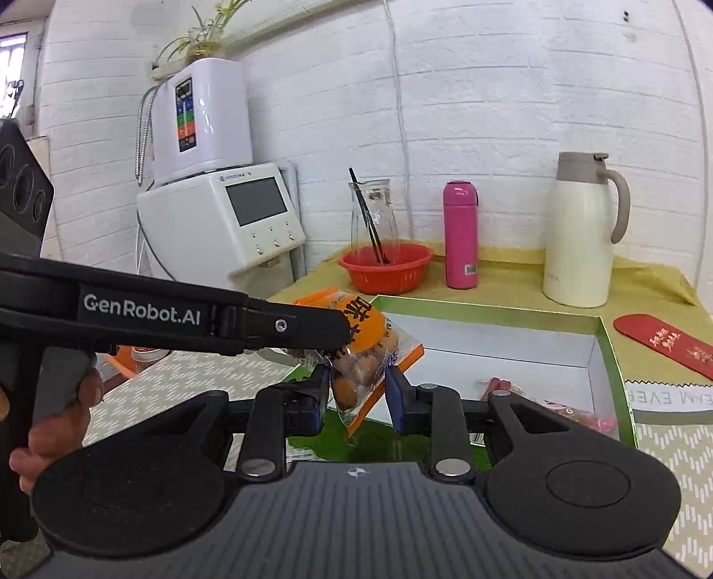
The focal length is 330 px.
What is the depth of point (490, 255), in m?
0.65
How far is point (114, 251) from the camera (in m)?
0.84
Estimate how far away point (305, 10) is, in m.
0.58
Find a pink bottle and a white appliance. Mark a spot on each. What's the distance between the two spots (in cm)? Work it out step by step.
Pink bottle: pixel (459, 193), depth ≈ 56.4 cm
White appliance: pixel (583, 238), depth ≈ 44.8 cm
Difference in the image plane ≈ 20.5 cm
Depth difference = 56.4 − 44.8 = 11.6 cm
Total distance = √(difference in the image plane² + depth difference²) = √(20.5² + 11.6²) = 23.6 cm
